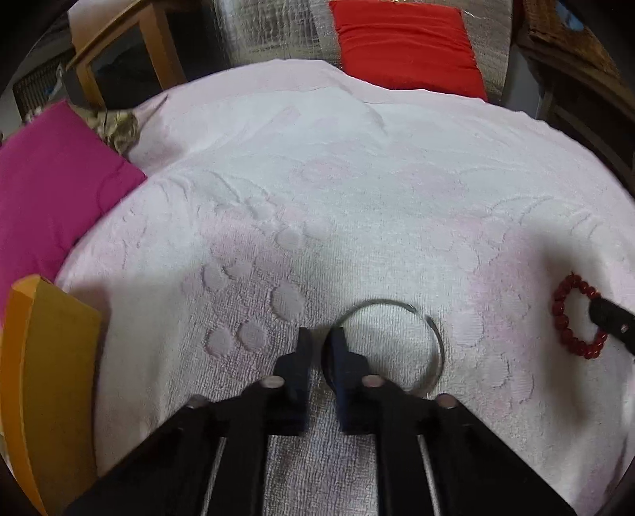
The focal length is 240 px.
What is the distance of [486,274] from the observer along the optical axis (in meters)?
0.118

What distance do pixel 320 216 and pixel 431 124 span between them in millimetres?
215

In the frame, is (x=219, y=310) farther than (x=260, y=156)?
No

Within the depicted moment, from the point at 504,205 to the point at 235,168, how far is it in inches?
9.90

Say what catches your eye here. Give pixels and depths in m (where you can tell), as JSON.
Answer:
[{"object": "towel", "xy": [357, 191], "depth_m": 0.171}, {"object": "pink cushion", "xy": [52, 187]}, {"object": "orange box", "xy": [52, 357]}, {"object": "red cushion", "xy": [405, 44]}, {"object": "bangle", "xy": [435, 334]}]

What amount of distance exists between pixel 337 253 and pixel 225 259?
72 millimetres

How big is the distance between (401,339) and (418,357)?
13mm

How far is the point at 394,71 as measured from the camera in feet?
1.368

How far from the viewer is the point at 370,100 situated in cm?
29.3

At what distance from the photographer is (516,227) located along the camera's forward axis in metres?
0.130

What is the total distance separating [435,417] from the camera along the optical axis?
6.3 centimetres

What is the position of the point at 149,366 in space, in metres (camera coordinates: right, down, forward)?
(-0.102, 0.057, 0.115)

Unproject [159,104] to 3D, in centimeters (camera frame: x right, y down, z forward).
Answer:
(-31.0, -32.9, 31.8)

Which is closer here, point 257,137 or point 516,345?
point 516,345

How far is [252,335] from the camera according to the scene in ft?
0.403

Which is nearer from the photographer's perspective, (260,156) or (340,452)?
(340,452)

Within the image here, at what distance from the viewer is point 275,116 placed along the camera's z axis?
0.972 feet

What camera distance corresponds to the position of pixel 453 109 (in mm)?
274
